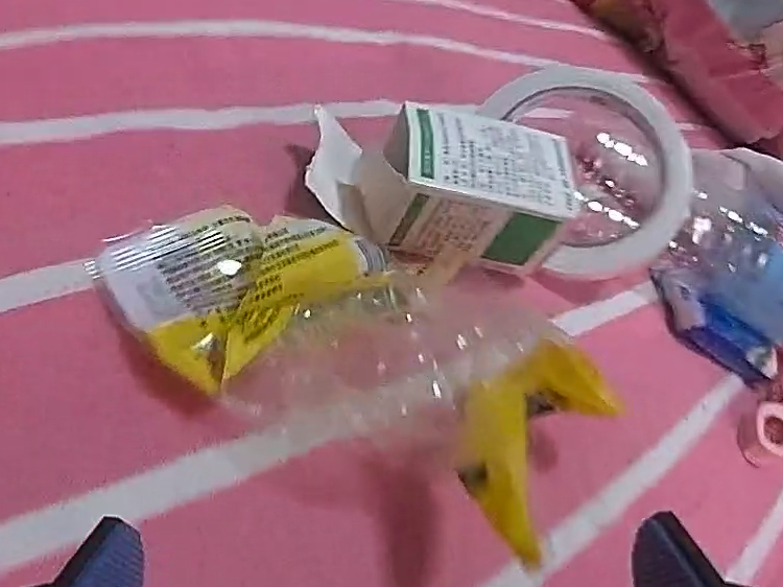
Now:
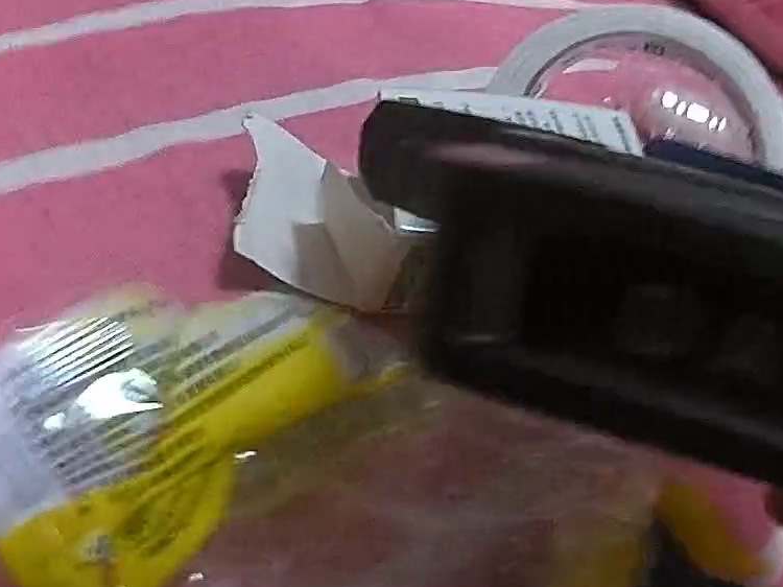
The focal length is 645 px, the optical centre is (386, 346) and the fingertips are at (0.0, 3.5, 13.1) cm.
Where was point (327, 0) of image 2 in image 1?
[363, 38]
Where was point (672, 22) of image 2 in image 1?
[619, 84]
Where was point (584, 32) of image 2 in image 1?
[547, 84]
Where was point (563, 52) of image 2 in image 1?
[530, 97]
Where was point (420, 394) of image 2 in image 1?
[413, 292]
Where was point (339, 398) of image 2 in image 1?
[359, 279]
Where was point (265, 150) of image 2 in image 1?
[329, 132]
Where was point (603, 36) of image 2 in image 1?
[561, 88]
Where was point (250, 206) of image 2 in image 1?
[313, 165]
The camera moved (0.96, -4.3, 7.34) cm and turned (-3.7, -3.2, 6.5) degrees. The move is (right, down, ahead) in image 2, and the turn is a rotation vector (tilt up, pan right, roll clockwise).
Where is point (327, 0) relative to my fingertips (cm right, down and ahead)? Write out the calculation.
Match in image 1: (363, 38)
Lens distortion: significant, but it mostly cancels in the depth
Corrected for the turn = (363, 38) rotated by (3.7, 3.2, -6.5) degrees = (361, -11)
Disparity in x = 361 - 327 = 34 px
Pixels from centre = 361 - 386 = -25 px
Depth = (focal length * move right - pixels from centre * move ahead) / disparity = (645 * 0.96 - (-25) * 7.34) / 34 = (619.2 - (-183.5)) / 34 = 802.7 / 34 = 23.6 cm
Right of the camera ≈ -2.4 cm
Down from the camera ≈ -14.2 cm
Offset = (right, down, depth) - fingertips = (-2.4, -14.2, 23.6) - (0.0, 3.5, 13.1) = (-2.4, -17.7, 10.5) cm
Between the fingers? no
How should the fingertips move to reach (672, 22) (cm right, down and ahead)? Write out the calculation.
Match in image 1: (619, 84)
Lens distortion: too large to triangulate
Depth by eye ≈ 17.8 cm
Right of the camera ≈ 9.4 cm
Down from the camera ≈ -10.7 cm
Offset = (right, down, depth) - fingertips = (9.4, -10.7, 17.8) - (0.0, 3.5, 13.1) = (9.4, -14.2, 4.7) cm
Between the fingers? no
